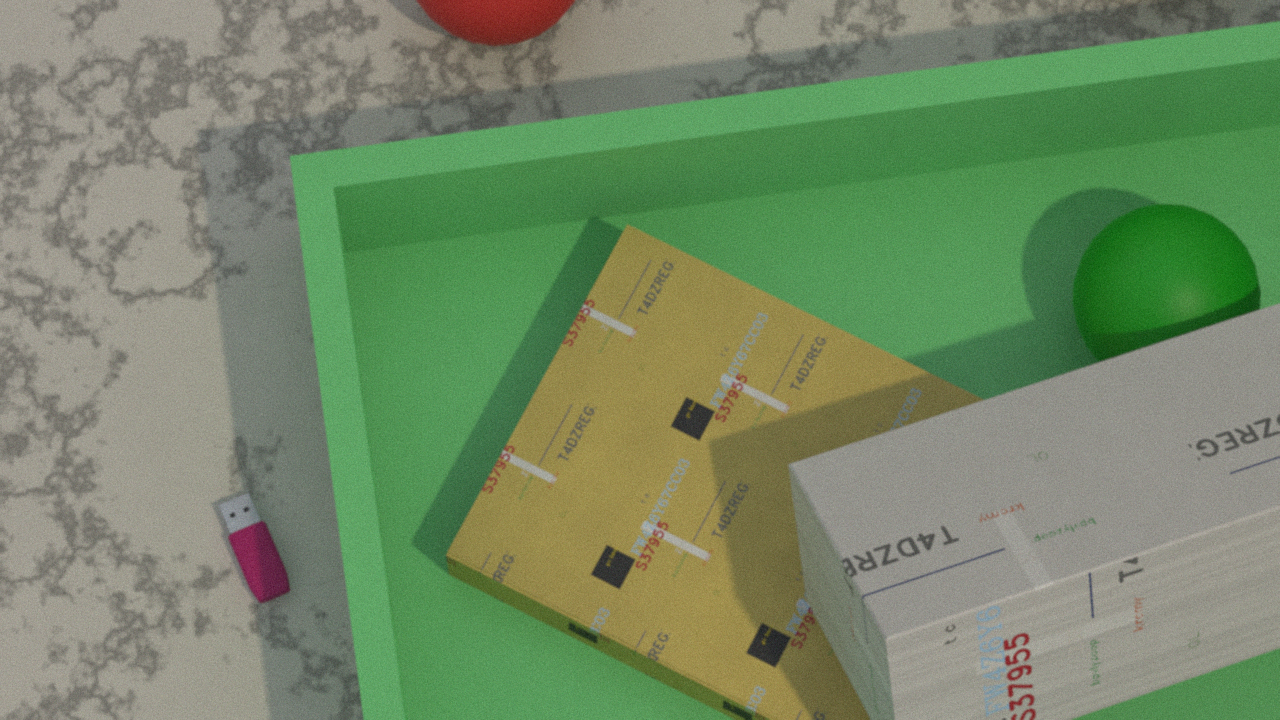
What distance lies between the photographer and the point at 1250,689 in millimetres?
1590

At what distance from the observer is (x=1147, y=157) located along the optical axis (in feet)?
5.41

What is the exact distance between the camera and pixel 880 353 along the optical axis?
159.7 cm

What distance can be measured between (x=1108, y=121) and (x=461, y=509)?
27.3cm

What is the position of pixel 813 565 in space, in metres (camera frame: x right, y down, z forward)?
(0.060, 0.071, 1.537)

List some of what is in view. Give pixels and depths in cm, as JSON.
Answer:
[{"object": "ball", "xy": [1160, 279], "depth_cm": 156.7}]

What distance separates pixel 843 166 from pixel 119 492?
0.941ft

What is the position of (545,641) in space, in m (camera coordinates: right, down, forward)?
(-0.034, 0.100, 1.594)

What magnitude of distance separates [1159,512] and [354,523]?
274 millimetres

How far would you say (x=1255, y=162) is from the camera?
1.65 metres

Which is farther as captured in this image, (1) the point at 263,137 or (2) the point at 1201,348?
(1) the point at 263,137

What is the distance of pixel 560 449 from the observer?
5.203ft

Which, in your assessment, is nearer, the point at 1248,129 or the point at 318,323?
the point at 318,323

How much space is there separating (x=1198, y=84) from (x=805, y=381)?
17.6 centimetres

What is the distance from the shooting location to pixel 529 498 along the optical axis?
158.1cm

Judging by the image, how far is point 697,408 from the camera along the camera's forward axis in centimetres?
159.1

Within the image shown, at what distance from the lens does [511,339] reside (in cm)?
162.8
